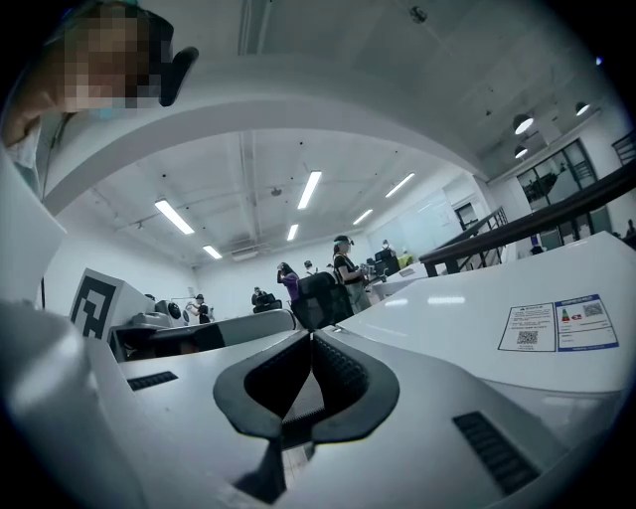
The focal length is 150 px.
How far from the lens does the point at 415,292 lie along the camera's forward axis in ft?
0.97

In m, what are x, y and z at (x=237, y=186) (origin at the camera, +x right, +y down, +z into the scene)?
(-1.637, -1.383, 2.702)

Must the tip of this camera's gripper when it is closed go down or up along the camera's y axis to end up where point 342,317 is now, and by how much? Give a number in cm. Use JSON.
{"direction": "down", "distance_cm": 47.9}

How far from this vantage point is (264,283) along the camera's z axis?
5.04 m

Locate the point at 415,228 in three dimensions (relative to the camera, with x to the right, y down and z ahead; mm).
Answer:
(3277, -863, 4434)

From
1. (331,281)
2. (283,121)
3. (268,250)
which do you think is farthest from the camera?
(268,250)

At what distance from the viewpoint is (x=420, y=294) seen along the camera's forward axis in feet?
0.88

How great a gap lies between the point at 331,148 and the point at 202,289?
596.3 cm

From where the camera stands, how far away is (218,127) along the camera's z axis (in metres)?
0.65

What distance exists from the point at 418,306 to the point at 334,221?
218.02 inches

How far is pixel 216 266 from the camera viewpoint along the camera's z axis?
489.0 centimetres

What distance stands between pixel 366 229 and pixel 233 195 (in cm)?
473.0

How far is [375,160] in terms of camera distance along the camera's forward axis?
3.45 m

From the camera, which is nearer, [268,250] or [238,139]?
[238,139]

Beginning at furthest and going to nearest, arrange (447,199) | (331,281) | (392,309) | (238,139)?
(447,199), (238,139), (331,281), (392,309)

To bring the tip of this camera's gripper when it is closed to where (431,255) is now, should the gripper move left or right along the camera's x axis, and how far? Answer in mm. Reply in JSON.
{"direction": "right", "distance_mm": 658}

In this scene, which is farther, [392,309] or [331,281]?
[331,281]

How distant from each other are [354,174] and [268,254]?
3819 millimetres

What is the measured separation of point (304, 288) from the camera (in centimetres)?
120.2

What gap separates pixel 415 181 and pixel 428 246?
2.17 m

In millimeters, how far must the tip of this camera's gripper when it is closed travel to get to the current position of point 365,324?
173

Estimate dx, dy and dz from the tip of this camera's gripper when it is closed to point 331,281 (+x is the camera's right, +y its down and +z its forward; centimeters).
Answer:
(12.8, 18.5, 116.1)

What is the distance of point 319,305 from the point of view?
46.49 inches

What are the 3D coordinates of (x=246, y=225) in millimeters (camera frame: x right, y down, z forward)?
(-2128, -876, 4261)

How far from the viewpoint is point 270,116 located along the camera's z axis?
0.73 m

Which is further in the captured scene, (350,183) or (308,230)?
(308,230)

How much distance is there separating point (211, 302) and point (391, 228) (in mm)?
7100
